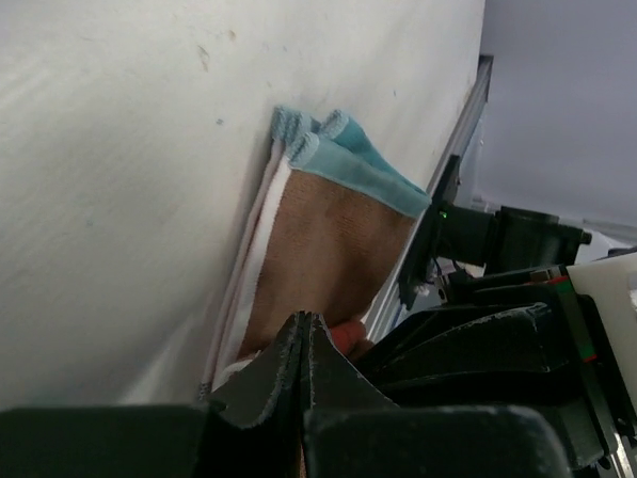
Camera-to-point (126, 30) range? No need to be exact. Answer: Around 4 inches
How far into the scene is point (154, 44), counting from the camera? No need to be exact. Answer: Around 4 inches
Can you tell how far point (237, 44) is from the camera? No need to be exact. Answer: Around 5 inches
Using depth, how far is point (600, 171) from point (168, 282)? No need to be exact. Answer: Around 29 inches
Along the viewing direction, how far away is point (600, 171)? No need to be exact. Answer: Around 26 inches
